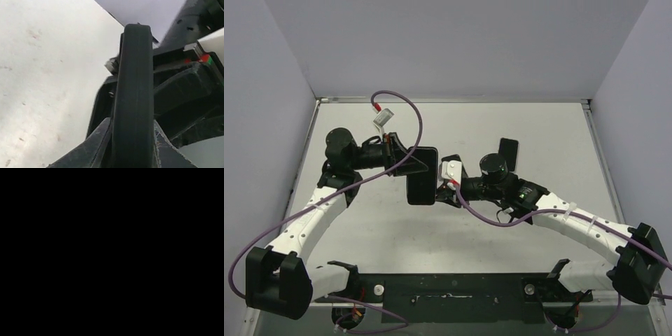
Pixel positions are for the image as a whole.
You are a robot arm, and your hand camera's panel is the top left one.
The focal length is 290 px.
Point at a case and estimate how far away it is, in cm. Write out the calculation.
Pixel: (132, 96)
Endpoints: (112, 136), (153, 136)
Size in the image = 153 - 112 = 41 px
Real size: about 1.2 cm
Distance = focal length * real size / size in the image = 290 * 1.2 / 41 = 8.5 cm
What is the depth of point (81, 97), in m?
0.568
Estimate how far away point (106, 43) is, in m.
0.716
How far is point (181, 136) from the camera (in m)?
0.220
